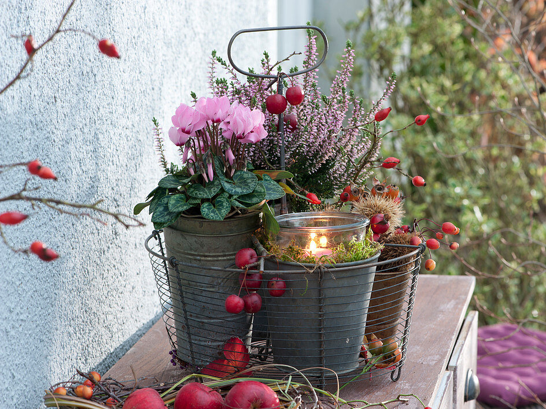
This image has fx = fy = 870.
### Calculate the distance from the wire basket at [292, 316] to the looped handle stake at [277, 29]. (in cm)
33.3

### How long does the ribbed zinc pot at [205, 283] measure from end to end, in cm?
15.6

